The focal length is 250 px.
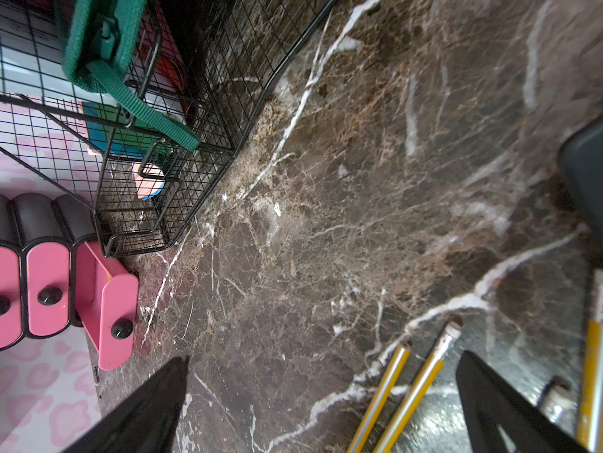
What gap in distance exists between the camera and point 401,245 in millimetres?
152

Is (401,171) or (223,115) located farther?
(223,115)

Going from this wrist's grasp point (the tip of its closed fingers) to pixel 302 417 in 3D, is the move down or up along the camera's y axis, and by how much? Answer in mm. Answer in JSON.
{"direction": "down", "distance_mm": 97}

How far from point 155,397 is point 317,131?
0.167m

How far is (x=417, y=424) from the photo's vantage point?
15.2 centimetres

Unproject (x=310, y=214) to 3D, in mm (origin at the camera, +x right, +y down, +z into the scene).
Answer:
(7, -8, 195)

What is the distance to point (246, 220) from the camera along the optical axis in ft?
0.805

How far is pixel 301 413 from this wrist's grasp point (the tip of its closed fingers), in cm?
15.2

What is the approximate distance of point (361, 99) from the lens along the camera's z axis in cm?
16.4

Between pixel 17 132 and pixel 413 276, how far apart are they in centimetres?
64.4

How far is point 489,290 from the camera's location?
0.126 metres

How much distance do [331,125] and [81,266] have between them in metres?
0.558

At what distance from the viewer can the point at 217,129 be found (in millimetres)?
265

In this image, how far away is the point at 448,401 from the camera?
0.140 m

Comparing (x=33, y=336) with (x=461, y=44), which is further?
(x=33, y=336)

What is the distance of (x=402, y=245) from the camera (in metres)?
0.152

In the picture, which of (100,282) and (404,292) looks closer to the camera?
(404,292)

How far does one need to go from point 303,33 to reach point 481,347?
0.208 m

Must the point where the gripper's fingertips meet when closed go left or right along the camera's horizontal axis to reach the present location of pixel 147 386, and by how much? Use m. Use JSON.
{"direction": "left", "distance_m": 0.054}

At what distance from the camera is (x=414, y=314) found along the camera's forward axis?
150 mm

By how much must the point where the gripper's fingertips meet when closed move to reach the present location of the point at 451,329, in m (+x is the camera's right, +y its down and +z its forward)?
(0.074, 0.001, 0.042)

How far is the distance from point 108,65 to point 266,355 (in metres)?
0.236

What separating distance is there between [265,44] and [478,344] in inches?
9.85

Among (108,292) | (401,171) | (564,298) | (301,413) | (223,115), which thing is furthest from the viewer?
(108,292)

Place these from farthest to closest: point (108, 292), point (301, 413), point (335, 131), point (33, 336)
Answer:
1. point (33, 336)
2. point (108, 292)
3. point (301, 413)
4. point (335, 131)

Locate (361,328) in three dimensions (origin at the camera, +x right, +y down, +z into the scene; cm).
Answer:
(4.1, 6.5, 17.2)

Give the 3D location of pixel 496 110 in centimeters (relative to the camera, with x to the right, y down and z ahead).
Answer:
(9.4, -5.2, 12.0)
